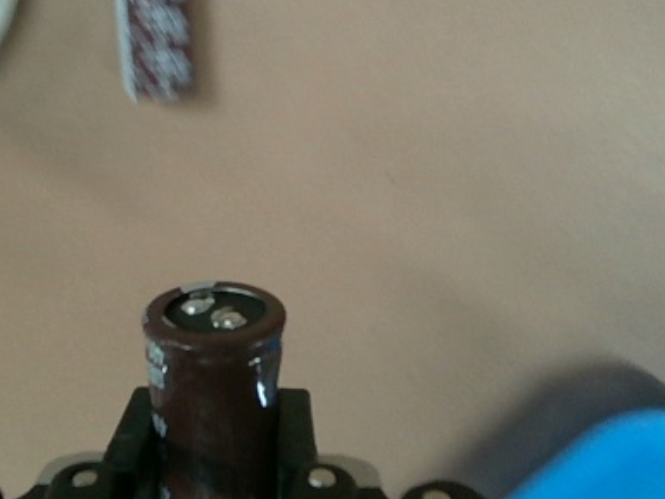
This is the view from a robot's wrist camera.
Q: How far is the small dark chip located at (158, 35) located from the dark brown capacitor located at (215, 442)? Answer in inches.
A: Approximately 7 in.
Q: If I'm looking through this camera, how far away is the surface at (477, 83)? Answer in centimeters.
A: Approximately 28 cm.
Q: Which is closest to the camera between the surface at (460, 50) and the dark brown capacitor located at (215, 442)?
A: The dark brown capacitor located at (215, 442).
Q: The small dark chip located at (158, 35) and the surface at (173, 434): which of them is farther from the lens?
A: The small dark chip located at (158, 35).
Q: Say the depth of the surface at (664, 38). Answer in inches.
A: Approximately 10 in.
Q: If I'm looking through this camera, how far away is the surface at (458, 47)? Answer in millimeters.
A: Approximately 271 mm.
